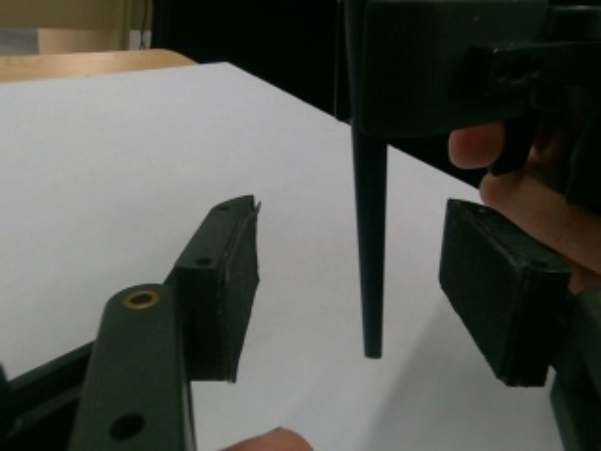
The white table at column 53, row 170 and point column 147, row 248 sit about 92 millimetres from each other.
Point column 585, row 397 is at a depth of 67 millimetres.
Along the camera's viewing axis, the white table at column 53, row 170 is 259 millimetres out.
